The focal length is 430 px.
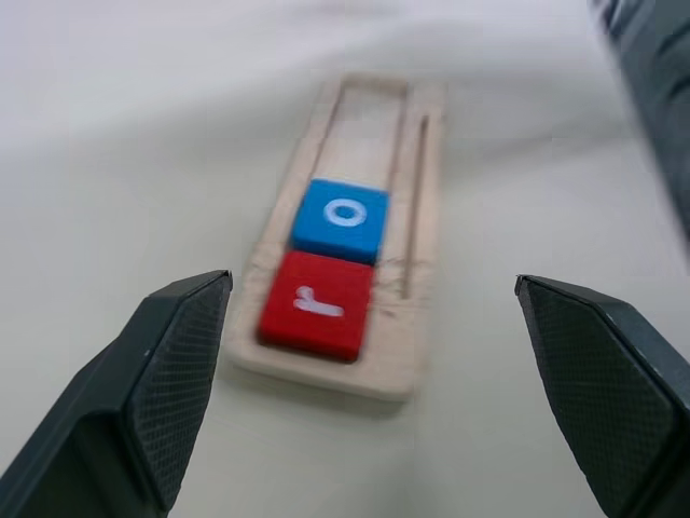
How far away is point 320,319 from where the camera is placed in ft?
0.388

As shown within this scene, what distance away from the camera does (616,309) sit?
0.238 ft

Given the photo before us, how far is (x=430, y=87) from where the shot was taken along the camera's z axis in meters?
0.215

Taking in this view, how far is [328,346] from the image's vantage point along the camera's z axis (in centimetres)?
11.4

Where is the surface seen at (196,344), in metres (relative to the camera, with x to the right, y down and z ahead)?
(-0.027, 0.015, 0.078)

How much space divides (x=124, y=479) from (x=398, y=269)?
95mm

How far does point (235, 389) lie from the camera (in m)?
0.113

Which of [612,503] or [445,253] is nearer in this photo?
[612,503]

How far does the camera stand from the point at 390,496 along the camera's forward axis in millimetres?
99

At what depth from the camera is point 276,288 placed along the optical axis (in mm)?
125

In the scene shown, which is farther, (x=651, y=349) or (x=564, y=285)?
(x=564, y=285)

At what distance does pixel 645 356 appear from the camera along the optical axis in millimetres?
63

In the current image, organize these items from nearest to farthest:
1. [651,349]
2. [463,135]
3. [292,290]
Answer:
[651,349] → [292,290] → [463,135]

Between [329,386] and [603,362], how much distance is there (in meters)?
0.067

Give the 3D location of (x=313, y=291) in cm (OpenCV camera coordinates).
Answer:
(-0.9, 0.9, 12.5)

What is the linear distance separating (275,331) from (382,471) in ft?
0.145

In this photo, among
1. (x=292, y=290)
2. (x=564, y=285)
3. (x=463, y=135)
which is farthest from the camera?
(x=463, y=135)

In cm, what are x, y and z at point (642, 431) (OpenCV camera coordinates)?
(4.4, 2.5, 6.1)

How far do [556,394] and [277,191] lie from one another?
0.119 meters

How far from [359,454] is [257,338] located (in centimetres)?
4.1

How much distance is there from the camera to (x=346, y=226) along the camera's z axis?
0.142m

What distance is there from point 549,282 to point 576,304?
1.5cm

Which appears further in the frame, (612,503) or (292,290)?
(292,290)
